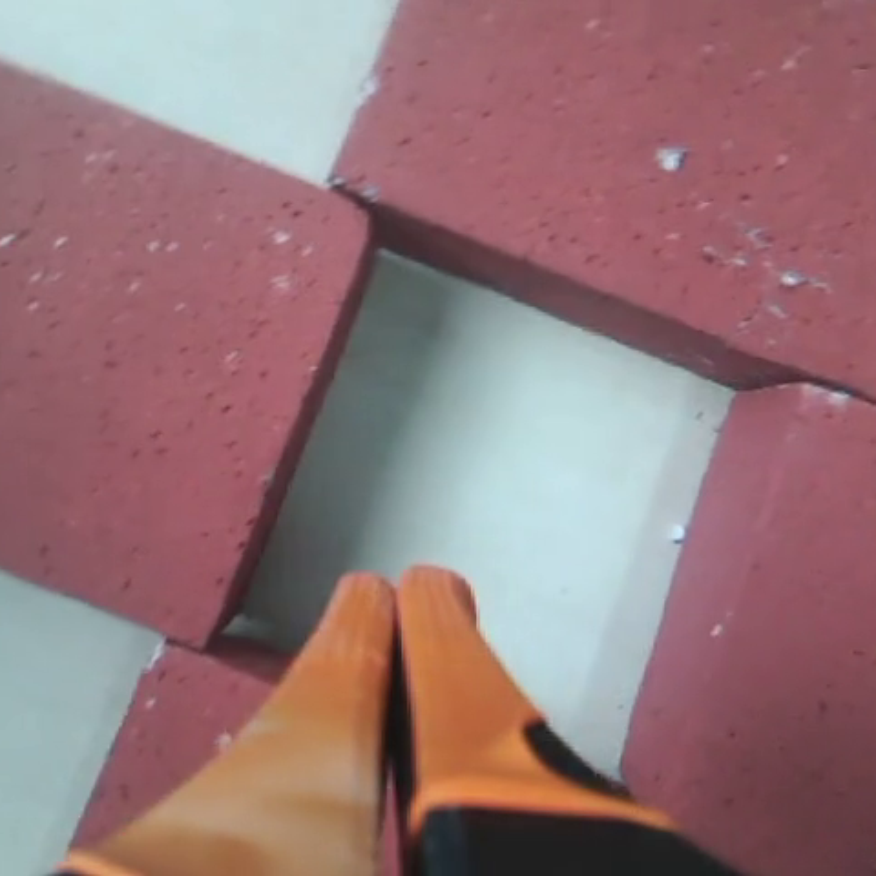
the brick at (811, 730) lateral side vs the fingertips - right
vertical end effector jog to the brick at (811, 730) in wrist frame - 7.9 cm down
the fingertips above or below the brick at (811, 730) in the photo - above
